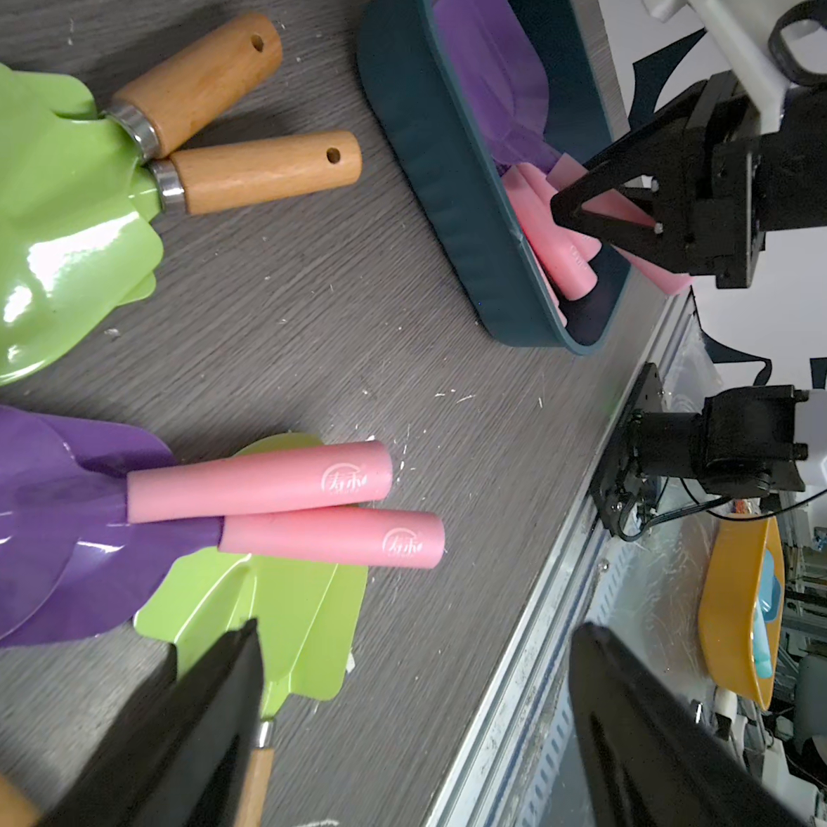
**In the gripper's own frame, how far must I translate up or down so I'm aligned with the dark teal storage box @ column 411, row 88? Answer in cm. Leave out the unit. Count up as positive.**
10.8

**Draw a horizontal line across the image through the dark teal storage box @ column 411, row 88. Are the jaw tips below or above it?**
below

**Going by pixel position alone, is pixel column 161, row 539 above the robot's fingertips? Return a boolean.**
true

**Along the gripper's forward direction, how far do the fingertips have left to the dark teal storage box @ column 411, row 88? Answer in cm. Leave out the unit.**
21.1

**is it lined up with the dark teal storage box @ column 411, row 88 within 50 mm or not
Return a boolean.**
false

